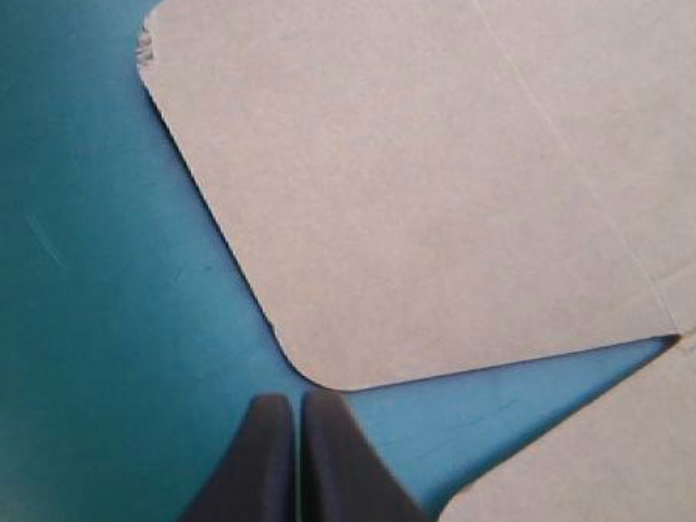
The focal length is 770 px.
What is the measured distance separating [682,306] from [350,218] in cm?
9.6

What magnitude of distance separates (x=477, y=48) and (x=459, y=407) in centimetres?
10.9

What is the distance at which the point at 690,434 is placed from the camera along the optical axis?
0.218m

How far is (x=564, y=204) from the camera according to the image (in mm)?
230

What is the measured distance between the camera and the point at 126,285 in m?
0.212

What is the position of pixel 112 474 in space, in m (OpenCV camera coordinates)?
(-0.062, 0.056, 0.200)

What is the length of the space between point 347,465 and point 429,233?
13.7cm

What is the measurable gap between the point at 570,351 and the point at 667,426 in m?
0.031

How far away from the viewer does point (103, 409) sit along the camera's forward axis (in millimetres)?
204

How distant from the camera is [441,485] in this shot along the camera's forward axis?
0.208m

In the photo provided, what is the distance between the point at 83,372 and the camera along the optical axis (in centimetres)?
20.5

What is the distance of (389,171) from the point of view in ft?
0.745

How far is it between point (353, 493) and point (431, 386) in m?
0.129

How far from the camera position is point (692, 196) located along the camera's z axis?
0.234 meters

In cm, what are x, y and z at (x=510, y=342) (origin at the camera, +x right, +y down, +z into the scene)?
(4.5, 2.3, 21.9)

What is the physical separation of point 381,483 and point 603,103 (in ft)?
0.594

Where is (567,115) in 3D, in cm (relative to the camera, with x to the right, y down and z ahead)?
(6.5, -4.4, 23.6)

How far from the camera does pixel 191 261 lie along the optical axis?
0.707ft
